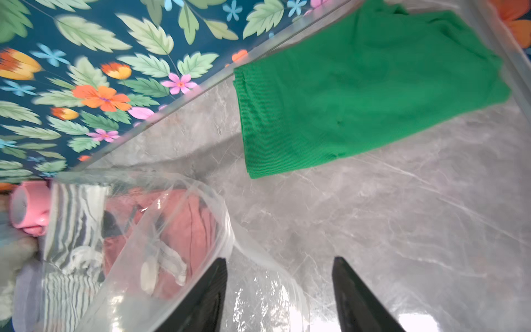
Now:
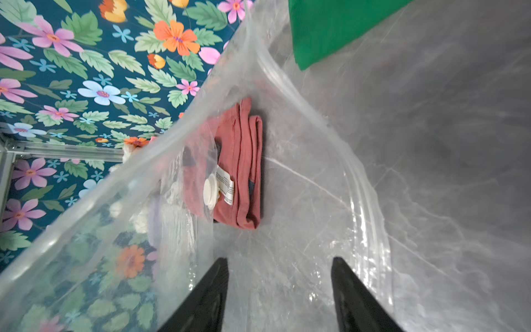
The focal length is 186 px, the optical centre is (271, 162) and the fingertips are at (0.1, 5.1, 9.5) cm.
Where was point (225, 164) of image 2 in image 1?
[172, 242]
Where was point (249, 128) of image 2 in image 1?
[201, 217]
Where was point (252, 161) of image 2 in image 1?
[207, 247]
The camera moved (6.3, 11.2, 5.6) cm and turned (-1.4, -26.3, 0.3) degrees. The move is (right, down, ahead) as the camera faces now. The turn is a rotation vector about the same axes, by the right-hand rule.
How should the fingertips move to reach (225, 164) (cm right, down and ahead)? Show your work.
Same point in image 1: (172, 242)
Lens distortion: small, but non-square pixels can throw off triangulation
Depth by eye ≈ 31.5 cm
Right of the camera = (x − centre x) × depth ÷ focal length = (225 − 271) × 31.5 ÷ 186 = -7.8 cm
Down from the camera = (y − centre y) × depth ÷ focal length = (164 − 162) × 31.5 ÷ 186 = 0.3 cm
From the fingertips = (right, down, depth) − fingertips = (-7.8, 0.3, 31.5) − (0.1, 5.1, 9.5) = (-7.9, -4.8, 22.0) cm
Between the fingers? no
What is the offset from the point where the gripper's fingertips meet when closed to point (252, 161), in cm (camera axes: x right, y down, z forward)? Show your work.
Same point in image 1: (207, 247)
Lens distortion: small, but non-square pixels can throw off triangulation
Depth by eye ≈ 26.3 cm
Right of the camera = (x − centre x) × depth ÷ focal length = (252 − 271) × 26.3 ÷ 186 = -2.7 cm
Down from the camera = (y − centre y) × depth ÷ focal length = (161 − 162) × 26.3 ÷ 186 = -0.1 cm
From the fingertips = (right, down, depth) − fingertips = (-2.7, -0.1, 26.3) − (0.1, 5.1, 9.5) = (-2.8, -5.2, 16.8) cm
Between the fingers? no
